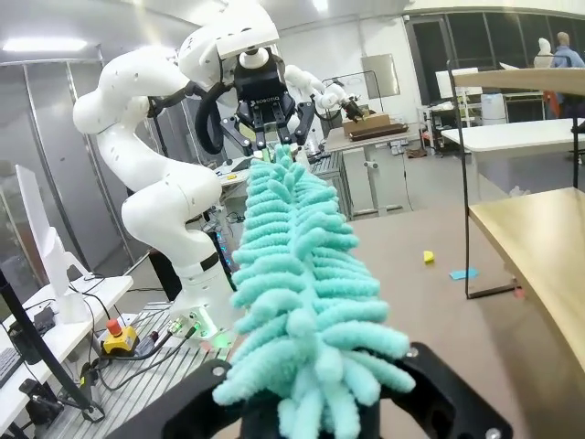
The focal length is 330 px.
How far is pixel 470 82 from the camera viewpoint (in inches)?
11.66

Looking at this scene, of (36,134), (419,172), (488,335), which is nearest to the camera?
(488,335)

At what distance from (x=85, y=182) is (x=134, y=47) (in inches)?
72.15

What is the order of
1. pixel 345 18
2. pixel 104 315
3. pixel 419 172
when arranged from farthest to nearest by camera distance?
pixel 345 18 > pixel 419 172 > pixel 104 315

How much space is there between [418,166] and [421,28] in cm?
276.2

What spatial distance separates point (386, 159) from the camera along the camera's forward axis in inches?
200.94

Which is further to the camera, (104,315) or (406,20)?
(406,20)

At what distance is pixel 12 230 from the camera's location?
6.958 ft

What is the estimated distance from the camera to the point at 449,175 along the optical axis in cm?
378.6

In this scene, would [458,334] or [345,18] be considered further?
[345,18]

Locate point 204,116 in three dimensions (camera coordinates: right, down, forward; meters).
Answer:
(-0.140, -0.174, 0.489)

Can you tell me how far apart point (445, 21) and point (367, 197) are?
4016 mm

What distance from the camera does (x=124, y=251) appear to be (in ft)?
12.62

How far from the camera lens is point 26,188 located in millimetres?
649

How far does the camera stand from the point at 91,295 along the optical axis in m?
0.83

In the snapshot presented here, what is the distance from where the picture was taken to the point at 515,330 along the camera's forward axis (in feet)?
1.23

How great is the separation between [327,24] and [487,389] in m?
5.74

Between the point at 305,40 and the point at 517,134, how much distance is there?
14.653 ft

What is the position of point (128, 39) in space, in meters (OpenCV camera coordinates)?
(-1.957, -2.223, 3.134)

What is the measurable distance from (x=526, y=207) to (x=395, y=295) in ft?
0.89

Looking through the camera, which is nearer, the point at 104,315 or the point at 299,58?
the point at 104,315

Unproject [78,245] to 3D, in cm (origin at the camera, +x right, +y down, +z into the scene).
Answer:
(-235.1, 20.8, 307.6)

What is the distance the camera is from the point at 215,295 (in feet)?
2.50
